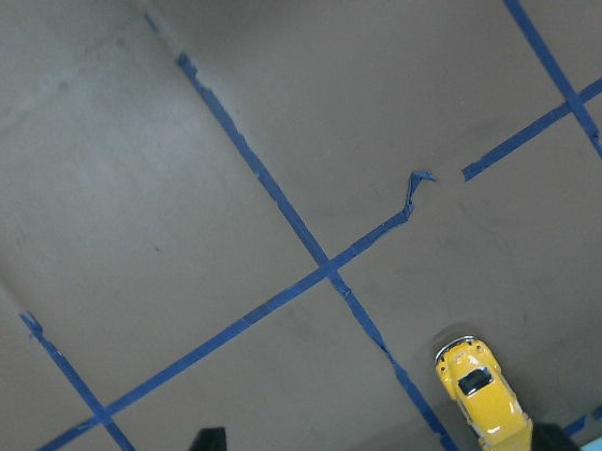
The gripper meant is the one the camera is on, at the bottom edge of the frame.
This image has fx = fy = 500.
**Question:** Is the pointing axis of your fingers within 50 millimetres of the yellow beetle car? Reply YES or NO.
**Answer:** NO

